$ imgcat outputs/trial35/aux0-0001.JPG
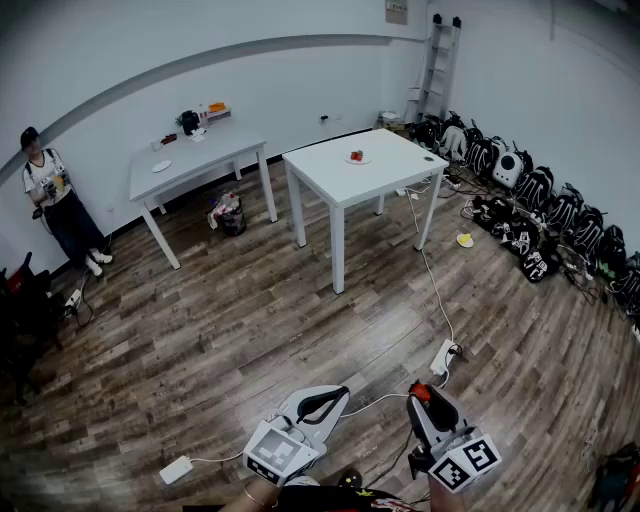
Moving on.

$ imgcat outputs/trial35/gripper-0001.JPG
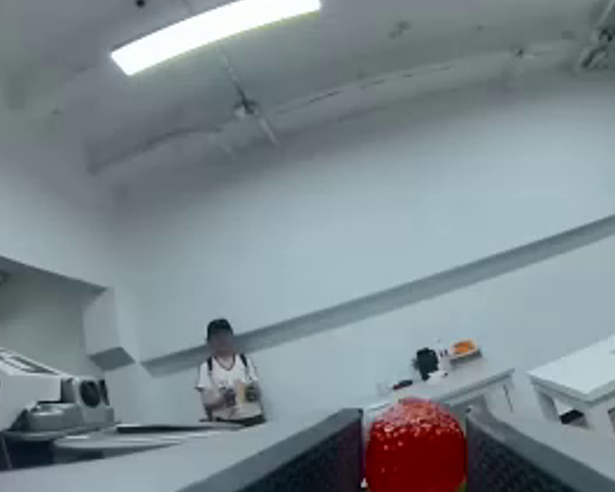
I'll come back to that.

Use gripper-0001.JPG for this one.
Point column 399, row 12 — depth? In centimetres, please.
229
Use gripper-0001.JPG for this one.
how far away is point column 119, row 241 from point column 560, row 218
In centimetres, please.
392
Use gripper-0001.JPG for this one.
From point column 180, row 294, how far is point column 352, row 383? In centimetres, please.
160
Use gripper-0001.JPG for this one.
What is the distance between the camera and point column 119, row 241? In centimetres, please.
335
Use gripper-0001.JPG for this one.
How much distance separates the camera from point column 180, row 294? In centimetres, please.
305
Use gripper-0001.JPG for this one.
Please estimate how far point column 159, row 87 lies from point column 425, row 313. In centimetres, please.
269
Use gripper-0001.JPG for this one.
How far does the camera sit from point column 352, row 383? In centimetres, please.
259
